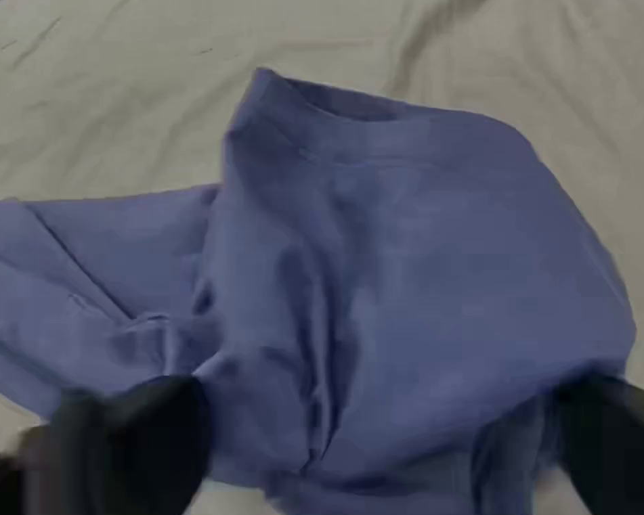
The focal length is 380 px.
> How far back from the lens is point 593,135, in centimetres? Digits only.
15.6
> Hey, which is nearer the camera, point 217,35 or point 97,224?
point 97,224
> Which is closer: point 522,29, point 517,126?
point 517,126
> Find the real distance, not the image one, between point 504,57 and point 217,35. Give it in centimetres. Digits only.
21.2
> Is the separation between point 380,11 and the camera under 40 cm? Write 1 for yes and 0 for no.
1
